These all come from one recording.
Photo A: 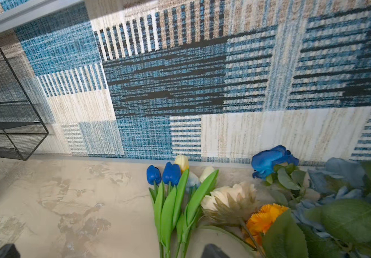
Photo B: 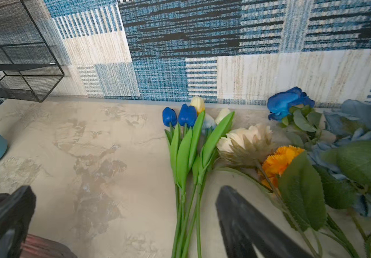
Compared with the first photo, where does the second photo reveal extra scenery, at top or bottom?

bottom

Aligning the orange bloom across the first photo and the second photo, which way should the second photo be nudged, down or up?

down

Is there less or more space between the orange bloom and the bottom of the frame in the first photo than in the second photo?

less

